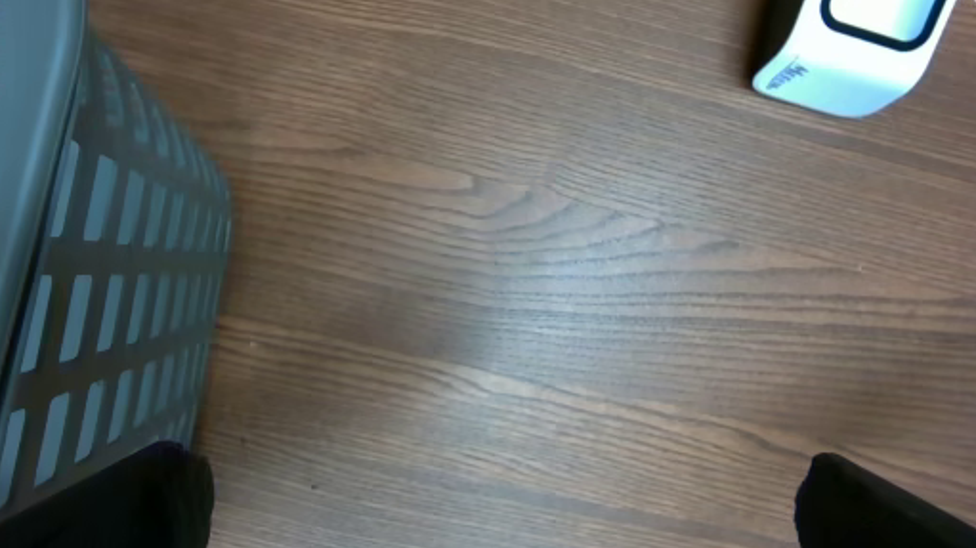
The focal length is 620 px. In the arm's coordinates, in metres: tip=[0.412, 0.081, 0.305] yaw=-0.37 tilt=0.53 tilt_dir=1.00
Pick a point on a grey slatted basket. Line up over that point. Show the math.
Grey slatted basket: pixel (109, 277)
Going straight down, the gripper lands at: (440, 341)
Gap right in the image ≈ -0.115 m
Gap up in the image ≈ 0.034 m
Image right, in the arm's axes = (cos(yaw), sin(yaw)) = (cos(-0.37), sin(-0.37)) = (0.932, -0.362)
Image up, in the arm's axes = (-sin(yaw), cos(yaw)) = (0.362, 0.932)
Move = gap right * image right + gap up * image up = -0.115 * (0.932, -0.362) + 0.034 * (0.362, 0.932) = (-0.095, 0.073) m
Target = tip + move = (0.412, 0.081) + (-0.095, 0.073) = (0.317, 0.154) m
Length of the move = sqrt((-0.095)^2 + 0.073^2) = 0.120 m
Lined up before the move (within 0.02 m)? 0.120 >= 0.02, so no
